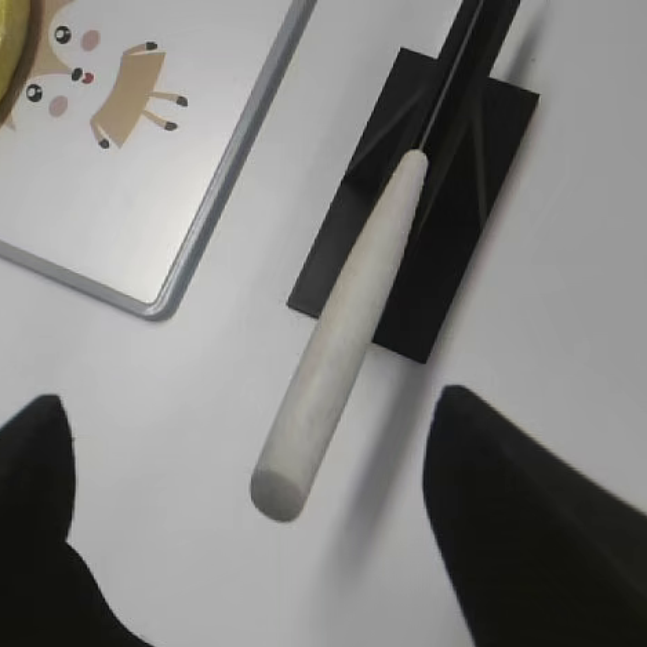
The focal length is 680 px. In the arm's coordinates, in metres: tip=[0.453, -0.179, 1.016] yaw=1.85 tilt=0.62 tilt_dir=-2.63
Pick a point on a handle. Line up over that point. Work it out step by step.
Handle: at (320, 386)
Where the gripper would land: (293, 436)
Gap right in the picture ≈ 0.010 m
Gap up in the picture ≈ 0.016 m
Picture right, in the arm's axes = (cos(yaw), sin(yaw)) = (cos(1.85), sin(1.85)) = (-0.276, 0.961)
Picture up, in the arm's axes = (-sin(yaw), cos(yaw)) = (-0.961, -0.276)
Move = gap right × picture right + gap up × picture up = 0.010 × (-0.276, 0.961) + 0.016 × (-0.961, -0.276) = (-0.018, 0.005) m
Target = tip + move = (0.453, -0.179) + (-0.018, 0.005) = (0.435, -0.174) m
Length of the move = √((-0.018)² + 0.005²) = 0.019 m
Lined up before moving (within 0.02 m)? 0.019 < 0.02, so yes
